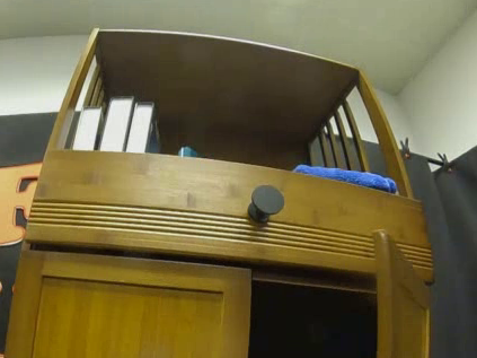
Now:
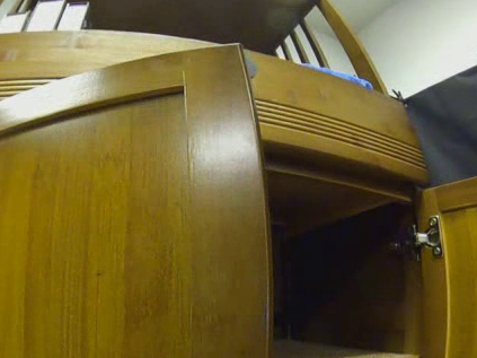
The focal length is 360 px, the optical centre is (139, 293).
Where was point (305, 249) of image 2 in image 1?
[334, 325]
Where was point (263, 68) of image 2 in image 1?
[294, 189]
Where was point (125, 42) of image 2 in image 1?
[182, 172]
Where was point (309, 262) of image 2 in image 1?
[337, 337]
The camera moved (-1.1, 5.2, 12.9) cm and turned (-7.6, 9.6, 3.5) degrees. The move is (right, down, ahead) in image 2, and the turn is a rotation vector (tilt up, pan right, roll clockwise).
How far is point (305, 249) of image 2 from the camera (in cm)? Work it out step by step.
In image 1: (334, 325)
Lens distortion: too large to triangulate
Depth by eye ~ 60.9 cm
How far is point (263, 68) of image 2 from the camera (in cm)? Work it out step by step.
In image 1: (294, 189)
Lens distortion: too large to triangulate
Depth by eye ~ 29.8 cm
